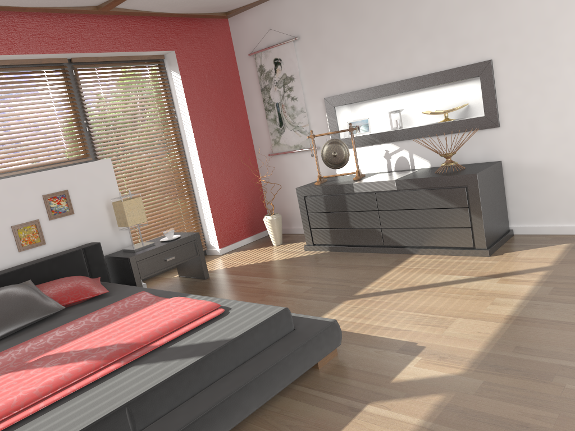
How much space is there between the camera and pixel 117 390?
6.37ft

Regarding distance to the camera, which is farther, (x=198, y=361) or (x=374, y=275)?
(x=374, y=275)

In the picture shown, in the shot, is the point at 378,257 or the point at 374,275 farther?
the point at 378,257

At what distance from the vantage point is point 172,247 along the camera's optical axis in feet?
13.7

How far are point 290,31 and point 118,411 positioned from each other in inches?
159

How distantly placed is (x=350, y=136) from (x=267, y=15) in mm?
1509

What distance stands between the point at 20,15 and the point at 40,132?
35.3 inches

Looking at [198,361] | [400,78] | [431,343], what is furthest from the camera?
[400,78]

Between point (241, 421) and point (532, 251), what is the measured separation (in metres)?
2.47

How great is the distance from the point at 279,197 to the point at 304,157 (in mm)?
620

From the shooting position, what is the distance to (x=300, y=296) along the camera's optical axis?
3.52 m

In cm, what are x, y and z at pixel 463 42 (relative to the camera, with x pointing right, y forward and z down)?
(136, 385, -134)

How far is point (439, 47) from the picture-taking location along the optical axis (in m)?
3.98

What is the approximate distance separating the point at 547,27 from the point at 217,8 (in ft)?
9.15

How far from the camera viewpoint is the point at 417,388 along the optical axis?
2.11 m

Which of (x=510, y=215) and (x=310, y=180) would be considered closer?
(x=510, y=215)

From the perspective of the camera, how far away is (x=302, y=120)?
5.06 metres

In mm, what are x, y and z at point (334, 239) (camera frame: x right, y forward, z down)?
(422, 4483, 215)

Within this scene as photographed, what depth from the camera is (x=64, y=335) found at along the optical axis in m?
2.61

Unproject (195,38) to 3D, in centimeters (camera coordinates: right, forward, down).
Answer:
(-93, 507, -180)

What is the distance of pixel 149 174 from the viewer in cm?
484

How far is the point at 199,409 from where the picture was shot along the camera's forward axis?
1.92 metres

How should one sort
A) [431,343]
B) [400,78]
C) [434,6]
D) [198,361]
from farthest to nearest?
[400,78]
[434,6]
[431,343]
[198,361]
